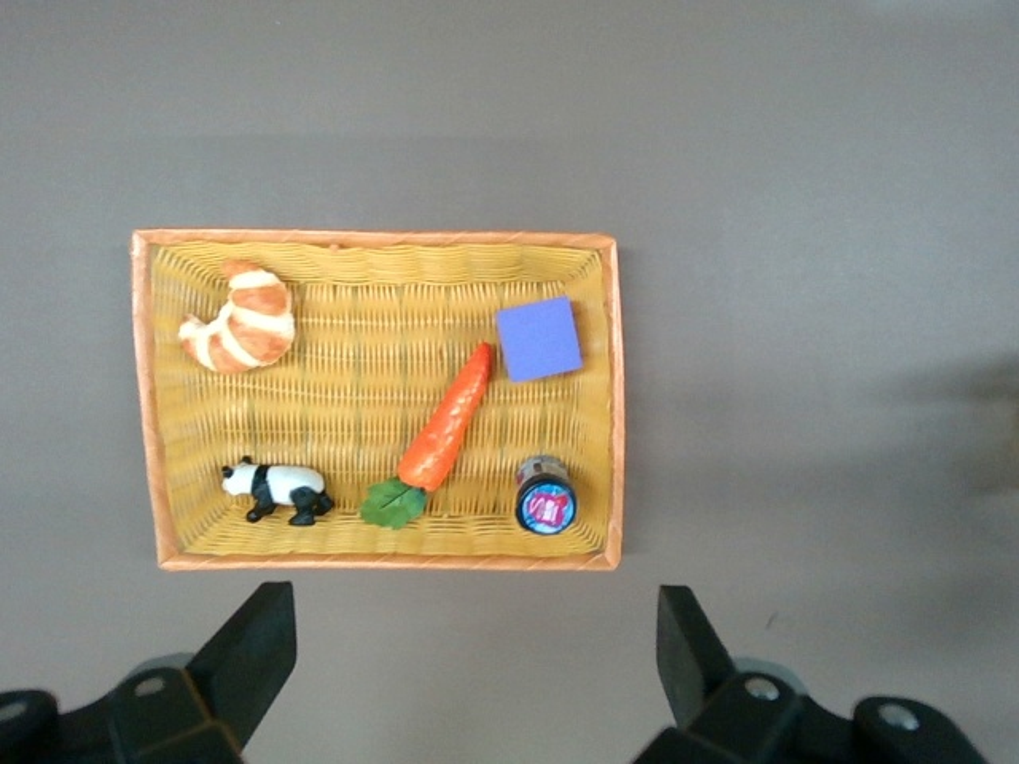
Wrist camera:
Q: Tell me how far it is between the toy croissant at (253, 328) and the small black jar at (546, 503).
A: 0.281m
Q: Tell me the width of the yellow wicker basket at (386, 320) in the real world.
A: 0.277m
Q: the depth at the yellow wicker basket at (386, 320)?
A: 0.563m
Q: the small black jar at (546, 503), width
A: 0.045m
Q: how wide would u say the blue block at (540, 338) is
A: 0.060m
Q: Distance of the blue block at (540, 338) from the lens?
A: 0.504m
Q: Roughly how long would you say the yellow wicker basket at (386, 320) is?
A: 0.396m
